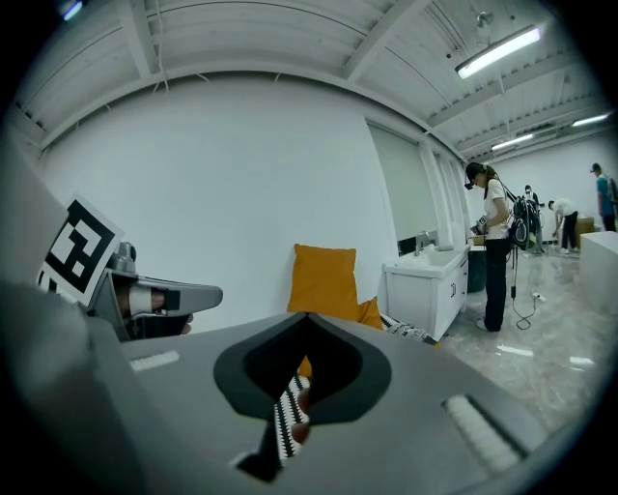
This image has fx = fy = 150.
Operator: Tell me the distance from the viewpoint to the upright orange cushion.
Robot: About 76.8 cm from the camera.
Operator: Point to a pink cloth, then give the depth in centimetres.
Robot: The camera can't see the pink cloth from here.
